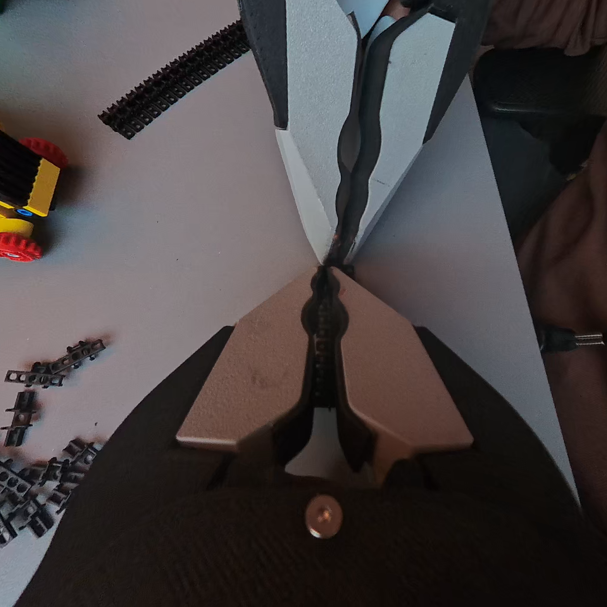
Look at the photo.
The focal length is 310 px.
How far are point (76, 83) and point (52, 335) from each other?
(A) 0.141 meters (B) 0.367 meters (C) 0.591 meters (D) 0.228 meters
A
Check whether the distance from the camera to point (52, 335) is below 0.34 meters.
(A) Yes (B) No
A
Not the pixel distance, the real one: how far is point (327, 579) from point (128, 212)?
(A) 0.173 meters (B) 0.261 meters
A
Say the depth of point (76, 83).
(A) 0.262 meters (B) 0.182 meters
B
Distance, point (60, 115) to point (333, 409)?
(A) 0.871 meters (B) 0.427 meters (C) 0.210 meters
C
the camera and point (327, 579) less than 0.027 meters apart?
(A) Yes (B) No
B
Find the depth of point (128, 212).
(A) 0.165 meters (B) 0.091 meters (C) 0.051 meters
A
